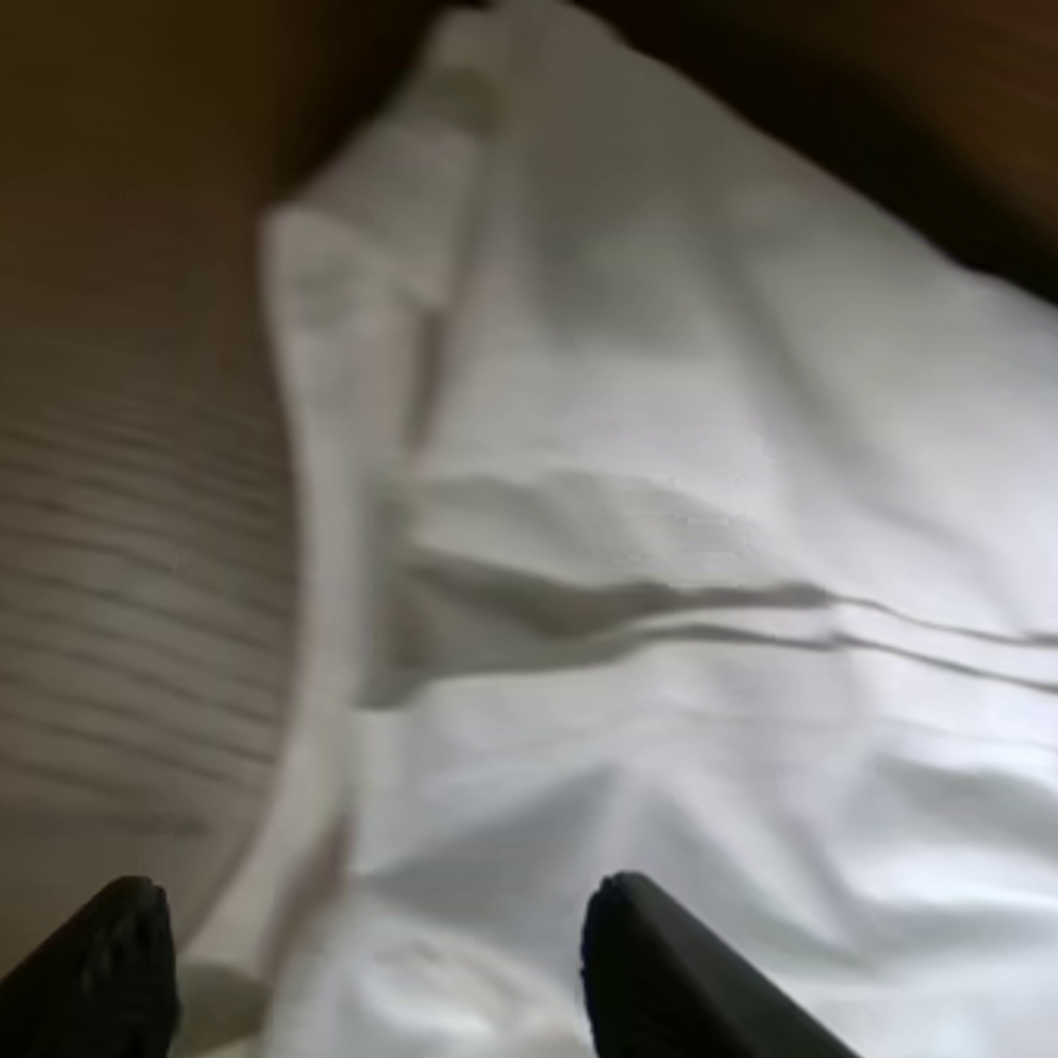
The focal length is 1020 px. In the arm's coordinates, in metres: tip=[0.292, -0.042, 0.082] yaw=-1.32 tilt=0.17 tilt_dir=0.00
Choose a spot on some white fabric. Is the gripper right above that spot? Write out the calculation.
White fabric: pixel (846, 598)
Going straight down, the gripper lands at: (355, 606)
Gap right in the picture ≈ 0.090 m
Gap up in the picture ≈ 0.002 m
Picture right, in the arm's axes = (cos(yaw), sin(yaw)) = (cos(-1.32), sin(-1.32)) = (0.248, -0.969)
Picture up, in the arm's axes = (-sin(yaw), cos(yaw)) = (0.969, 0.248)
Move = gap right × picture right + gap up × picture up = 0.090 × (0.248, -0.969) + 0.002 × (0.969, 0.248) = (0.024, -0.087) m
Target = tip + move = (0.292, -0.042) + (0.024, -0.087) = (0.316, -0.129) m
Distance to move = √(0.024² + (-0.087)²) = 0.090 m
Lined up (within 0.02 m)? 0.090 ≥ 0.02, so no
